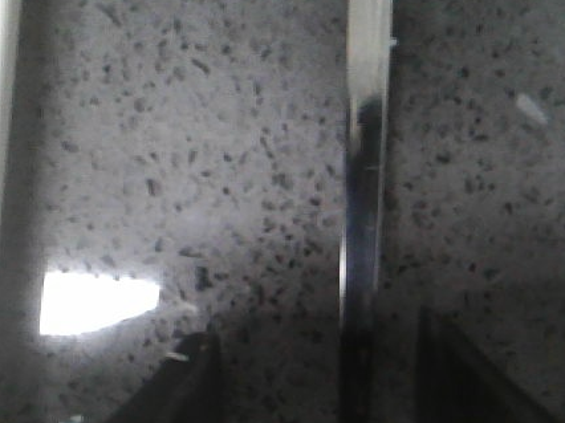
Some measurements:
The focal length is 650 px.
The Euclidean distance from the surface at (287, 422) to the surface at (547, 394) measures 0.052 metres.
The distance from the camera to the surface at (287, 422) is 0.129 metres.
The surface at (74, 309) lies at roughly 0.128 metres from the camera.
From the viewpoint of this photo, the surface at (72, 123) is 0.126 metres away.
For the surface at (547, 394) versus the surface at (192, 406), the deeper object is the surface at (547, 394).
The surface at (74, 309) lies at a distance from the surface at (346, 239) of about 0.054 metres.
